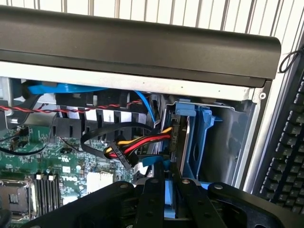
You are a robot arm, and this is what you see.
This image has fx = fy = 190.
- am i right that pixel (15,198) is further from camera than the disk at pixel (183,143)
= Yep.
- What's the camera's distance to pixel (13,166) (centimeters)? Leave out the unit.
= 33
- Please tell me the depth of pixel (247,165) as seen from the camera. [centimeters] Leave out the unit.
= 16
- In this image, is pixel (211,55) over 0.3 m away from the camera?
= Nope.
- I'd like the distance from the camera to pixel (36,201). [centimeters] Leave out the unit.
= 34
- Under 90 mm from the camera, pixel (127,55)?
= Nope.
